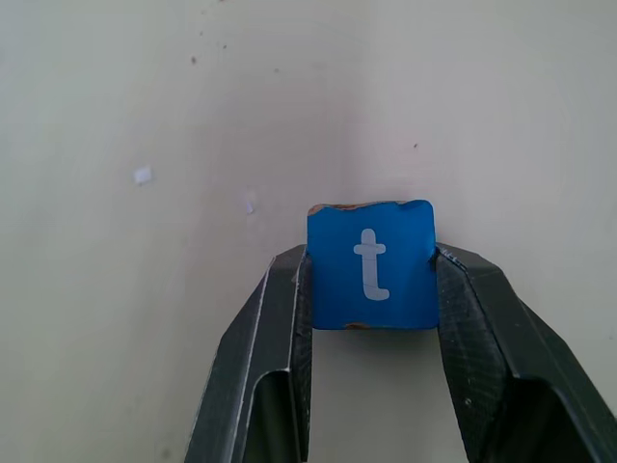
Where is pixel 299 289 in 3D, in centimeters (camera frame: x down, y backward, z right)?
(1.2, -7.7, -0.1)

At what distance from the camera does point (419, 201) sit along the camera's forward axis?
99mm

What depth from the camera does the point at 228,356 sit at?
64mm

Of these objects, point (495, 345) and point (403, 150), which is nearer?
point (495, 345)

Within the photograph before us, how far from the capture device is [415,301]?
0.09m

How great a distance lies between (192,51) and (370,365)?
0.368 feet

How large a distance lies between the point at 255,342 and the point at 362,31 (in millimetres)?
104

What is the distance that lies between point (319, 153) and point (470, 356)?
0.07 meters

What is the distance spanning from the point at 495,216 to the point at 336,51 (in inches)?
2.75

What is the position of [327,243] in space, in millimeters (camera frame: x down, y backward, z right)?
(3, -100, 6)

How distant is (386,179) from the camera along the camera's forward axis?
105 millimetres

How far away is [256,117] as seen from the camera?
11.8cm

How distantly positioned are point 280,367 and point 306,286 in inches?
1.06

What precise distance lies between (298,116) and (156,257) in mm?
59

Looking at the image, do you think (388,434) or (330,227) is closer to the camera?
(388,434)

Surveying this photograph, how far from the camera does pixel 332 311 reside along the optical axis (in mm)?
97

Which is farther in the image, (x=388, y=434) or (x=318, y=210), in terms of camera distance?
(x=318, y=210)

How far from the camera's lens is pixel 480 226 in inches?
3.89

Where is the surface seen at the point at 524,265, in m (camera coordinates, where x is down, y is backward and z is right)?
(0.009, -0.095, 0.056)

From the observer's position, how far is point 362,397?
0.09m

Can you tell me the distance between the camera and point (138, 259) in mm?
110
